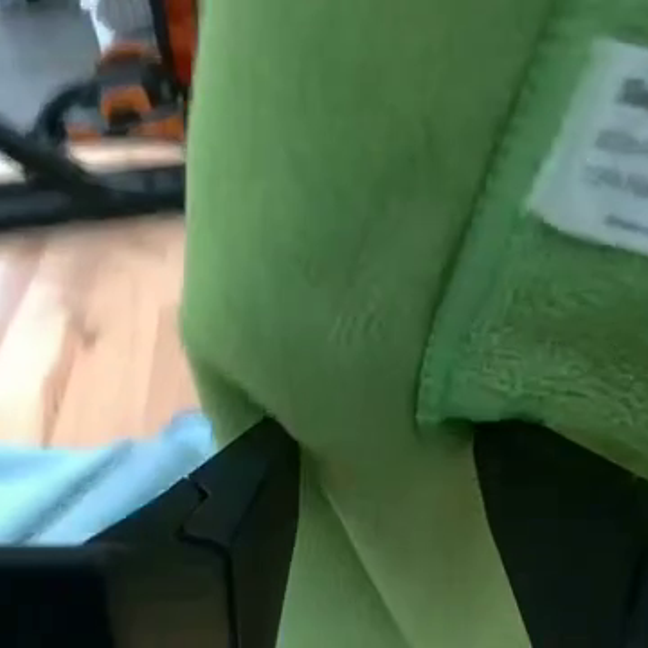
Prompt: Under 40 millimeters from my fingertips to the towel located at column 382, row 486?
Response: yes

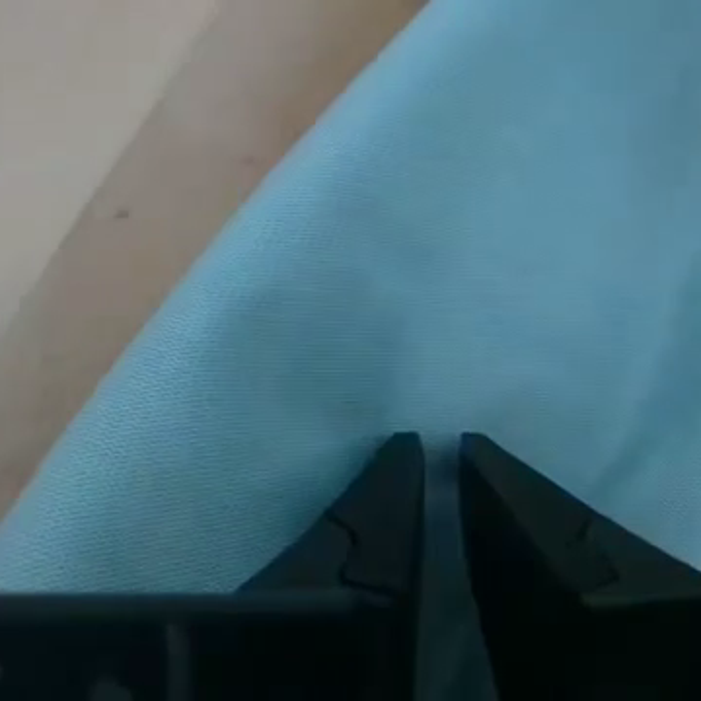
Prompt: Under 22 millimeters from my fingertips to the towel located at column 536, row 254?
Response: no

